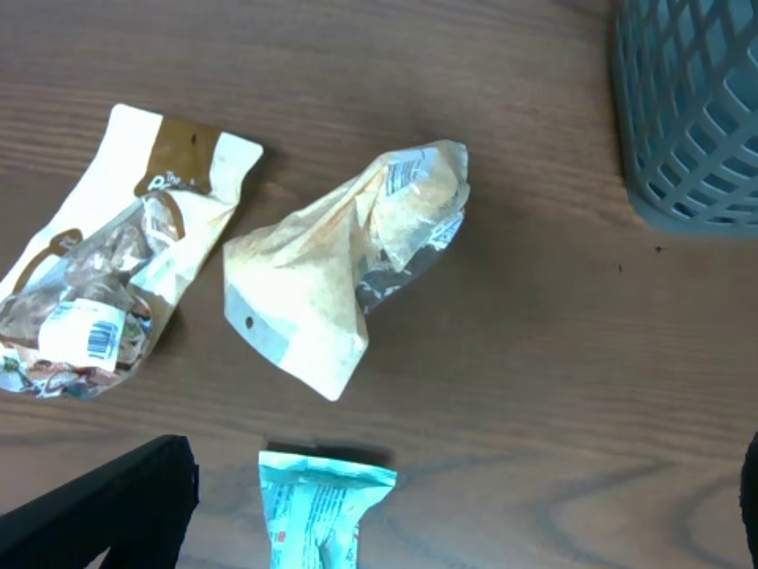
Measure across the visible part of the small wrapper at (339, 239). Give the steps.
Physical span ≈ 17.0 cm
Opposite edges: (260, 351), (404, 150)
Span in the image = sqrt((404 - 260)^2 + (351 - 150)^2) = 247 px
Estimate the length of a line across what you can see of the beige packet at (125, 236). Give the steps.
Physical span ≈ 21.3 cm
Opposite edges: (7, 389), (210, 128)
Span in the image = sqrt((210 - 7)^2 + (389 - 128)^2) = 331 px
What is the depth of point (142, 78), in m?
0.416
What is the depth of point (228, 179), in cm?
34.3
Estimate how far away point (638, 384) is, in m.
0.372
